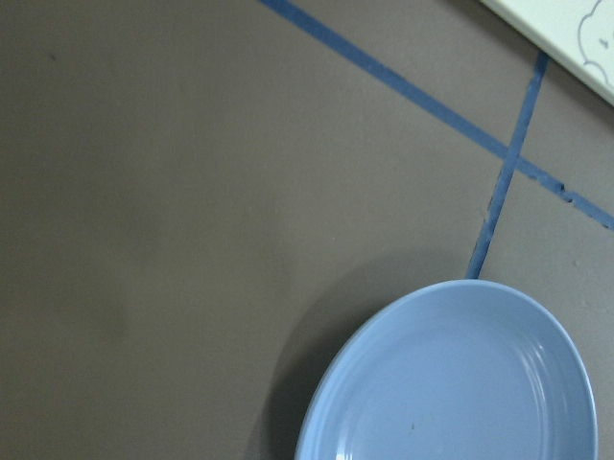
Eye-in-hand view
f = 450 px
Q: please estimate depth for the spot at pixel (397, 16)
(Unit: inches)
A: 10 in.
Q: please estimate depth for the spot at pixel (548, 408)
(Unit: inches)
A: 11 in.
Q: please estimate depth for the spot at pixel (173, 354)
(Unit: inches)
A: 8 in.
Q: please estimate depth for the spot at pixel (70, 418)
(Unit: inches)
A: 8 in.
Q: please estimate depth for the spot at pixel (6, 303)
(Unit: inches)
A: 7 in.
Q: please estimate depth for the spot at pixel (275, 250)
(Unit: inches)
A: 9 in.
